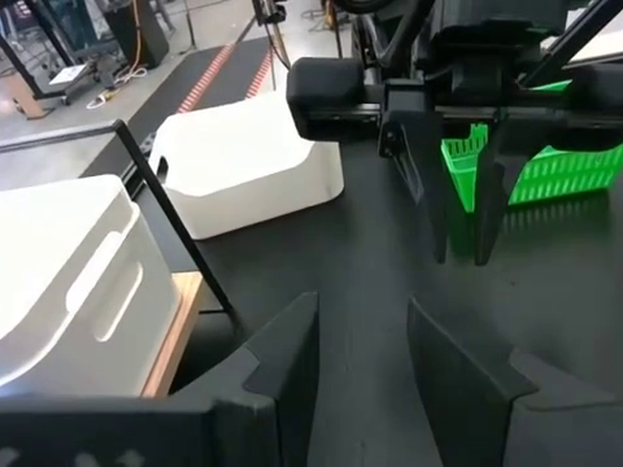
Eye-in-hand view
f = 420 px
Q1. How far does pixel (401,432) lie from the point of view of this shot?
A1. 10.1 inches

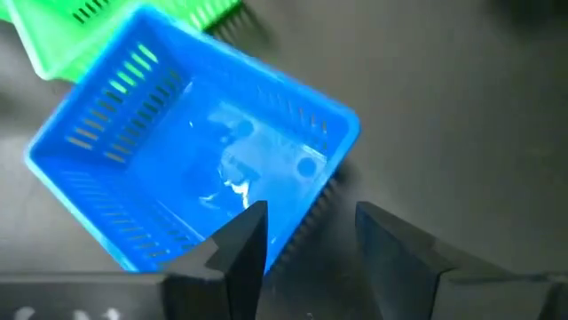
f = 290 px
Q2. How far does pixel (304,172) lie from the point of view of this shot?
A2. 7.1 inches

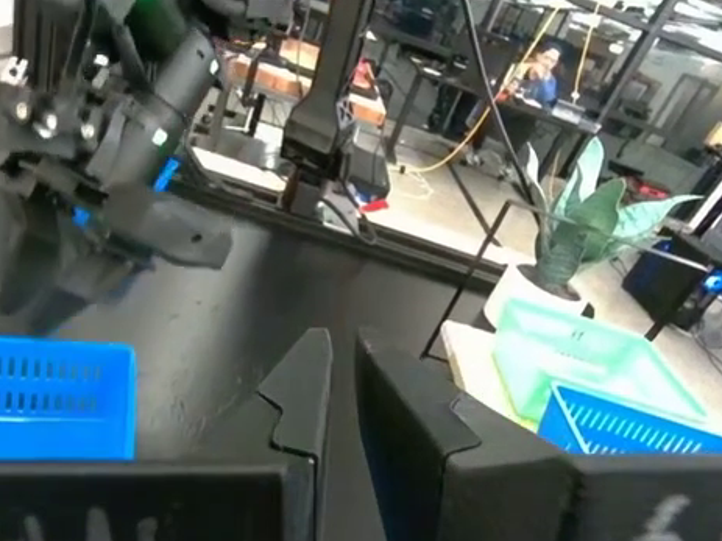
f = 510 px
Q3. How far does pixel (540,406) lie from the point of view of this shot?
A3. 16.5 inches

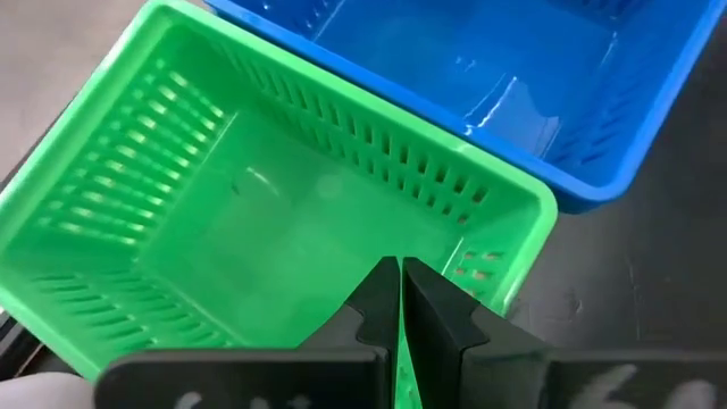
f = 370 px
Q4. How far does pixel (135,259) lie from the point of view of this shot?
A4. 9.0 inches

